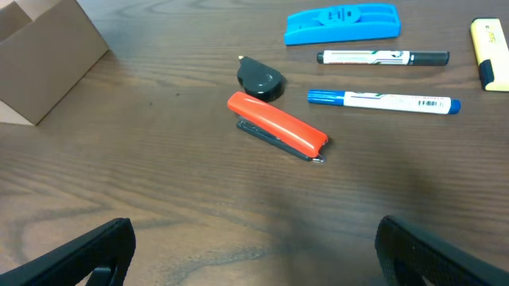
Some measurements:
Operator: Suppose someone mistakenly exchanged the positions of the red stapler at (266, 122) and the yellow highlighter at (490, 44). Would the red stapler at (266, 122) end up on the right or left of the yellow highlighter at (490, 44) from this camera's view? Format: JSON
Robot: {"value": "right"}
Operator: Scanning the image from right to left, is the yellow highlighter at (490, 44) passed before the black marker at (403, 58)? Format: JSON
Robot: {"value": "yes"}
Operator: If you crop this photo a little at a time from the bottom edge, which of the red stapler at (266, 122) or the black marker at (403, 58) gets cut off first? Format: JSON
Robot: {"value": "the red stapler"}
Operator: Excluding the object nearer the right edge of the view, which one remains, the black marker at (403, 58) or the red stapler at (266, 122)? Format: JSON
Robot: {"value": "the red stapler"}
